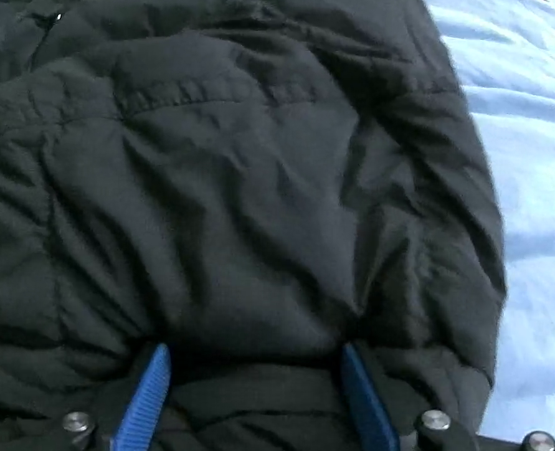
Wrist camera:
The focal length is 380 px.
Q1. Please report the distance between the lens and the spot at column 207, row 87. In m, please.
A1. Around 0.122 m.

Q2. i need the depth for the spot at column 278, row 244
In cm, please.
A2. Around 10.6 cm.

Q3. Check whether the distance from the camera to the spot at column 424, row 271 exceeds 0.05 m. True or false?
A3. True.

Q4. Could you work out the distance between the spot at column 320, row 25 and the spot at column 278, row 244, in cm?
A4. Around 9.9 cm.

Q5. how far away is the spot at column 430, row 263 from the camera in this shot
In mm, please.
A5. Around 111 mm.

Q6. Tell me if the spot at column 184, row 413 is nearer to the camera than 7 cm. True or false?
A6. False.

